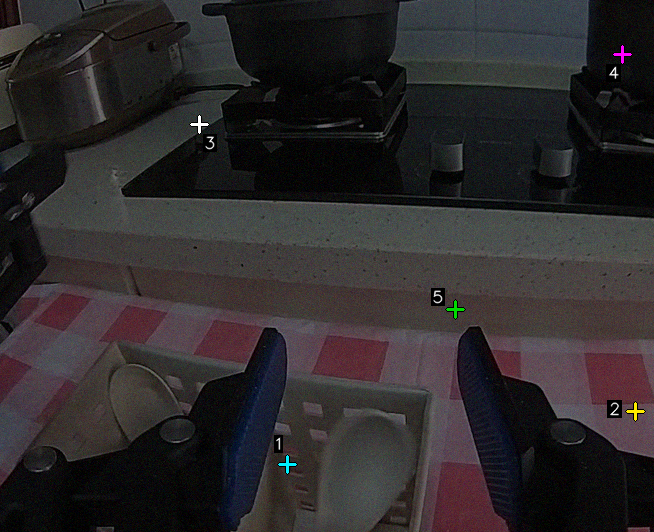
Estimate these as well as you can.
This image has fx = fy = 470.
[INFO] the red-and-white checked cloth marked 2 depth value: 11.5 inches
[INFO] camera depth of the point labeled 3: 27.4 inches
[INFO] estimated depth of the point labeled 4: 17.1 inches
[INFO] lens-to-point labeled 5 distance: 15.0 inches
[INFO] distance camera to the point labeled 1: 8.6 inches
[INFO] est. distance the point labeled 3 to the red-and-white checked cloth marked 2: 26.7 inches
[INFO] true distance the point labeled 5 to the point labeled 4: 14.6 inches
